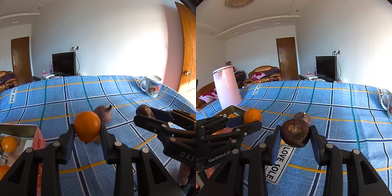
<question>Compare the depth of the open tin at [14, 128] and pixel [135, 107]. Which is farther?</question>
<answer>pixel [135, 107]</answer>
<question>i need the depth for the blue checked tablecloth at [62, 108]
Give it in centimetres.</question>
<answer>27.9</answer>
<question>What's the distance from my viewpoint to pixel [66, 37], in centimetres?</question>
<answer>157.3</answer>
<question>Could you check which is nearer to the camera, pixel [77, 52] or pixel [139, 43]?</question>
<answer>pixel [139, 43]</answer>
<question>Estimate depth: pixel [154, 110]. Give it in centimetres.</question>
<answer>13.9</answer>
